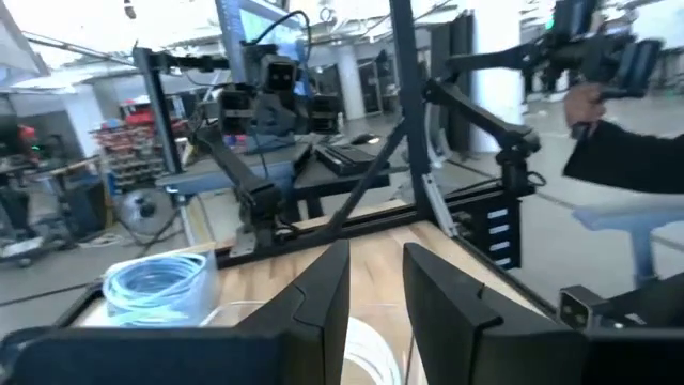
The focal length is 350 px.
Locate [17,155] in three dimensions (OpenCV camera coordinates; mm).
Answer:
(-3504, -438, 3668)

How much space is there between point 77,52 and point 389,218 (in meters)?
4.66

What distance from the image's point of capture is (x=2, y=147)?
358.1 cm

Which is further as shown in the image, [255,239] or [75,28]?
[75,28]

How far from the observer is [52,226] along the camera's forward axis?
3.82 m

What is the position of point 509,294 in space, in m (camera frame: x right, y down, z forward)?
(0.227, 0.136, 0.477)

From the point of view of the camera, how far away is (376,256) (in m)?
0.66

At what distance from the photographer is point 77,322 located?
23.55 inches

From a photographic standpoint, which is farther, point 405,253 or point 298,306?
point 405,253

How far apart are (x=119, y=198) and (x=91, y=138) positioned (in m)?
0.97

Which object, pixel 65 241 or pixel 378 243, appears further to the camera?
pixel 65 241

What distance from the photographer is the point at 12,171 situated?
143.41 inches

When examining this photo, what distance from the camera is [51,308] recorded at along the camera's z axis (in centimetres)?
287.9

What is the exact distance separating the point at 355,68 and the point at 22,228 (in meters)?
4.09

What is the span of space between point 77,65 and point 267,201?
4506mm

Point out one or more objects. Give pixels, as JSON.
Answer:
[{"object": "person", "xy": [631, 138]}]

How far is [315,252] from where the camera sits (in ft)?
2.29

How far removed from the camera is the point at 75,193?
367.4 centimetres
